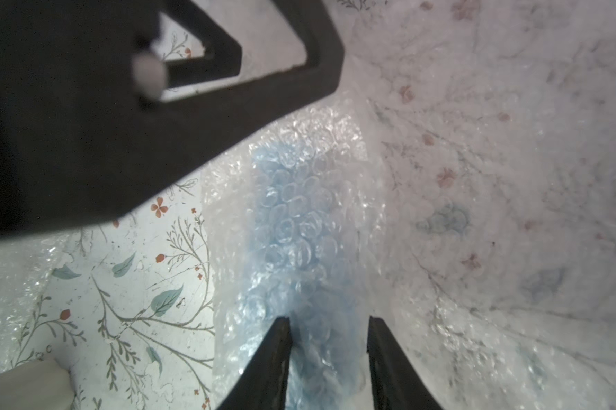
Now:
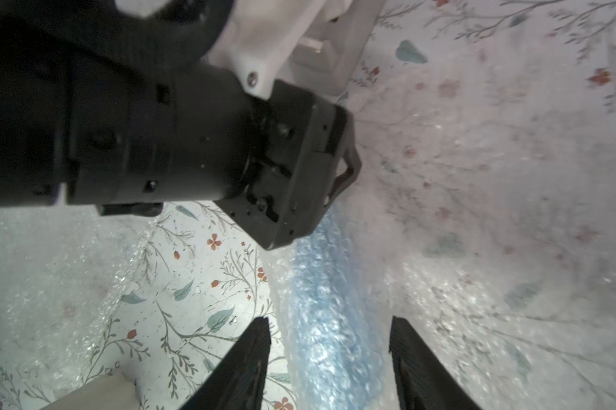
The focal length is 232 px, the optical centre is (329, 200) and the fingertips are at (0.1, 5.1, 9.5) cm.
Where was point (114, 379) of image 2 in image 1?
[46, 365]
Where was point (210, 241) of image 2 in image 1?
[155, 206]
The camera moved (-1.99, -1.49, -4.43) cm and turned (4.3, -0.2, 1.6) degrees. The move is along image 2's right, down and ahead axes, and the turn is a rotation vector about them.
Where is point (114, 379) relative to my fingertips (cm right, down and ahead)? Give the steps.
Match in image 1: (46, 365)
Lens distortion: small
With the camera's turn undone = (46, 365) rotated by (-4.3, 0.2, -1.6) degrees = (36, 400)
Shift in x = 36 - 114 = -78 px
Pixels from centre = 36 - 329 = -293 px
Depth = (focal length × move right - pixels from centre × move ahead) / shift = (232 × (-1.99) - (-293) × (-4.43)) / (-78) = (-461.68 - 1297.99) / (-78) = -1759.67 / (-78) = 22.6 cm
Right of the camera ≈ -21.0 cm
Down from the camera ≈ 16.3 cm
From the fingertips = (right, down, depth) - fingertips = (-21.0, 16.3, 22.6) - (0.1, 5.1, 9.5) = (-21.1, 11.2, 13.1) cm
Between the fingers? no
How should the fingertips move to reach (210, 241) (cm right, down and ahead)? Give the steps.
Match in image 1: (155, 206)
Lens distortion: small
With the camera's turn undone = (155, 206) rotated by (-4.3, 0.2, -1.6) degrees = (156, 228)
Shift in x = 156 - 210 = -54 px
Pixels from centre = 156 - 329 = -173 px
Depth = (focal length × move right - pixels from centre × move ahead) / shift = (232 × (-1.99) - (-173) × (-4.43)) / (-54) = (-461.68 - 766.39) / (-54) = -1228.07 / (-54) = 22.7 cm
Right of the camera ≈ -11.6 cm
Down from the camera ≈ 3.7 cm
From the fingertips = (right, down, depth) - fingertips = (-11.6, 3.7, 22.7) - (0.1, 5.1, 9.5) = (-11.7, -1.4, 13.2) cm
Between the fingers? no
